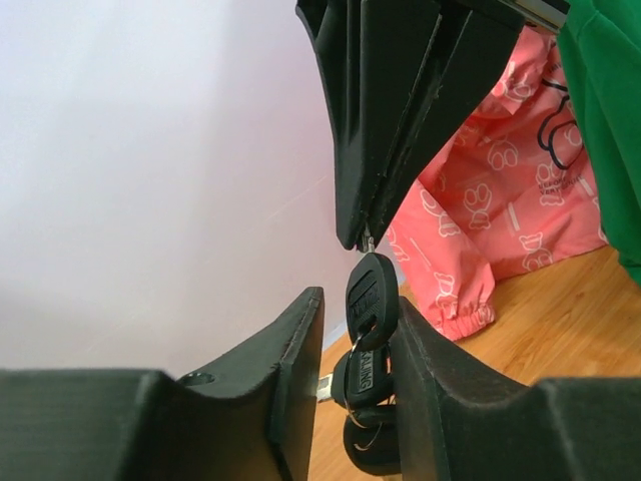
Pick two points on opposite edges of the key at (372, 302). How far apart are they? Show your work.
Actual size ~ 2.8 cm
Endpoints: (372, 252), (372, 350)
Size in the image = 350 - 252 = 98 px
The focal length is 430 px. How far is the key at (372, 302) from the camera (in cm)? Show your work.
Depth = focal length * actual size / size in the image = 430 * 2.8 / 98 = 12.3 cm
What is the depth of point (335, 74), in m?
0.166
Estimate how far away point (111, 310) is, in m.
0.635
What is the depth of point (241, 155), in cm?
69.6
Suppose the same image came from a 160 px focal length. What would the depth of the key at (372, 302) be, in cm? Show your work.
Depth = focal length * actual size / size in the image = 160 * 2.8 / 98 = 4.6 cm
